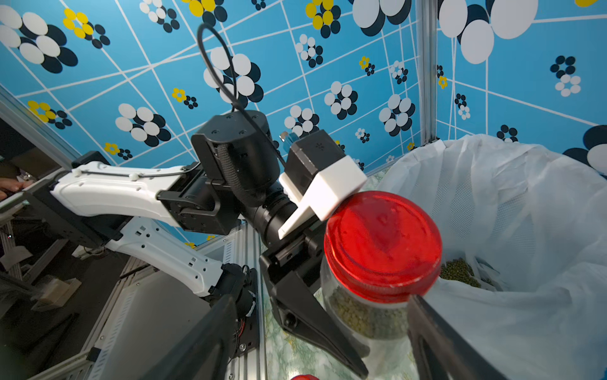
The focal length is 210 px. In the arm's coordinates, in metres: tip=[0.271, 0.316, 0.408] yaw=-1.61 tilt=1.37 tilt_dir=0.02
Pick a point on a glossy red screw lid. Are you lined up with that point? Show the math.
Glossy red screw lid: at (383, 243)
Where the gripper would land if it went straight down: (342, 351)
Offset right in the picture ≈ 0.034 m
Offset up in the picture ≈ 0.024 m
Picture right, in the arm's axes = (cos(yaw), sin(yaw)) = (cos(-1.61), sin(-1.61)) = (-0.039, -0.999)
Picture up, in the arm's axes = (-sin(yaw), cos(yaw)) = (0.999, -0.039)
Move = offset right · picture right + offset up · picture up = 0.034 · (-0.039, -0.999) + 0.024 · (0.999, -0.039) = (0.023, -0.035) m
Target = tip + move = (0.271, 0.316) + (0.023, -0.035) = (0.294, 0.281) m
Distance to move = √(0.023² + (-0.035)²) = 0.042 m
Lined up (within 0.02 m)? 0.042 ≥ 0.02, so no
